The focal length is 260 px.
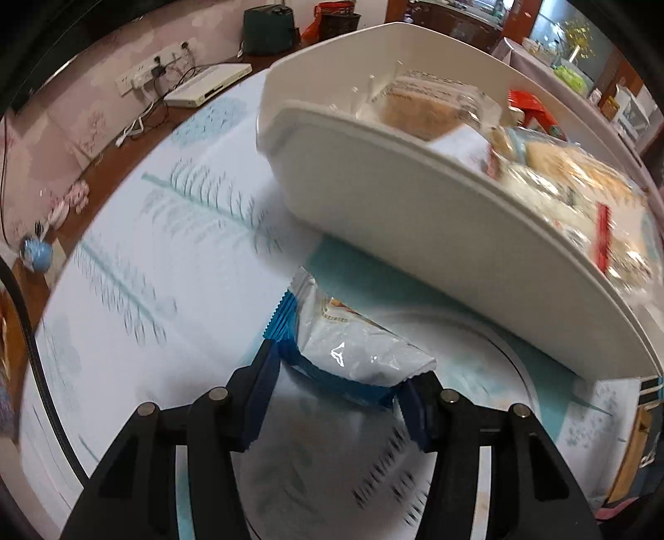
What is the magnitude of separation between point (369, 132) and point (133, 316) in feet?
0.547

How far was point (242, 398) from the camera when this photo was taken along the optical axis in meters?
0.067

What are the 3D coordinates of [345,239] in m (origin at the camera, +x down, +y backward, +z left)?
(-0.023, -0.140, -0.009)

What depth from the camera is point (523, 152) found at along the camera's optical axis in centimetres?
11.8

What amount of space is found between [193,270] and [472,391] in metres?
0.181

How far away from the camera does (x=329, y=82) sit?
126mm

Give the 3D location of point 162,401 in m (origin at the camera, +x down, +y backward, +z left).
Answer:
(0.069, -0.113, 0.097)

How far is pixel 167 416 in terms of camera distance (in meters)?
0.058

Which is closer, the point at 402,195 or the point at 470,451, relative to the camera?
the point at 470,451

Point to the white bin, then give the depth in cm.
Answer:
(415, 216), 9.1 cm

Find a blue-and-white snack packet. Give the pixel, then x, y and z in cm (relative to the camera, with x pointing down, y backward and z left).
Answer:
(357, 353), at (2.6, -9.0, -1.0)

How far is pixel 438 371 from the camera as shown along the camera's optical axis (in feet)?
0.414

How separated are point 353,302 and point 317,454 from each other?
8.5 centimetres

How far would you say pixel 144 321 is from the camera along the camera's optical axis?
12.8 centimetres

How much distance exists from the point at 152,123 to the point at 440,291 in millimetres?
1081

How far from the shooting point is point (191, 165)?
17.3 centimetres

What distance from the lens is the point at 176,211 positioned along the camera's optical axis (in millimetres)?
157

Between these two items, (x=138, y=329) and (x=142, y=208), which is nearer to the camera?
(x=138, y=329)

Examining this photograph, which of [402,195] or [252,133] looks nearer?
[402,195]
